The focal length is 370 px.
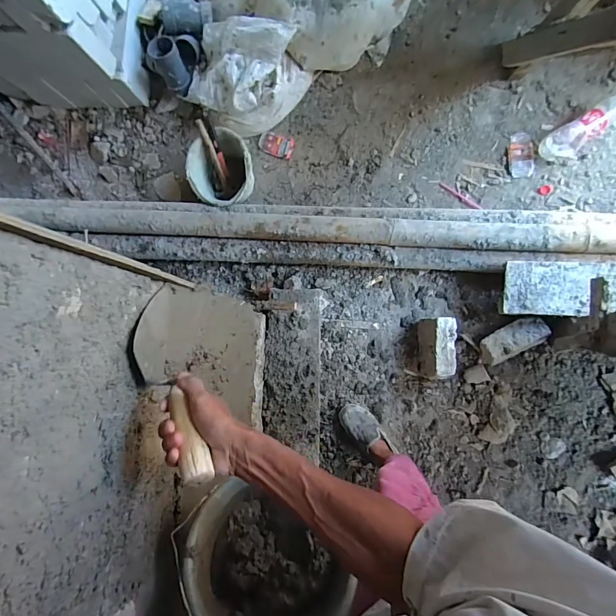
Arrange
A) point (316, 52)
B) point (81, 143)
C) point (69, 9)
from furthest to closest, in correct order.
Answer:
1. point (81, 143)
2. point (316, 52)
3. point (69, 9)

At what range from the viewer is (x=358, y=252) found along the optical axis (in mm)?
1239

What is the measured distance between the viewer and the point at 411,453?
129.6 cm

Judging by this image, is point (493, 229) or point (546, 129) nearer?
point (493, 229)

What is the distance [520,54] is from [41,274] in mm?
1454

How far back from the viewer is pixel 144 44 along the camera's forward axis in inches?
54.42

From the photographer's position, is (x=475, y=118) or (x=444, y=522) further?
(x=475, y=118)

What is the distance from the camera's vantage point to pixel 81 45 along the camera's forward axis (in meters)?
1.123

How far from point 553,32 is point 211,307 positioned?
118.3 centimetres

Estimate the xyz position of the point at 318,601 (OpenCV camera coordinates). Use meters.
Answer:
(0.015, 0.444, 0.555)

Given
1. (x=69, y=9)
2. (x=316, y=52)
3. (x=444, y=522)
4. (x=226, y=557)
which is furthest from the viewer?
(x=316, y=52)

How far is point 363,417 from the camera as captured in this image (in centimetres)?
126.6

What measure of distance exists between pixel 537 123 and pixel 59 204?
5.707 feet

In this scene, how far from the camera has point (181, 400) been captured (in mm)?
447

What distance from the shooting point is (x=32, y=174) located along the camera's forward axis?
5.055ft

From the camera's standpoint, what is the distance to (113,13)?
1245mm

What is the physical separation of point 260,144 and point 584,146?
115.4cm

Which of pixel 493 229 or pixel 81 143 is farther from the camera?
pixel 81 143

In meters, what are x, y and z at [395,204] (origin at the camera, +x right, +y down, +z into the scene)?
(0.318, -0.374, 1.366)

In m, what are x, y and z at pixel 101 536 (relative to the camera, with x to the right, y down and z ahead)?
(-0.250, 0.278, 0.446)

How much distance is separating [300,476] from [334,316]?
0.966 meters

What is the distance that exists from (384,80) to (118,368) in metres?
1.407

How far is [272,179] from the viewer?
144.3 cm
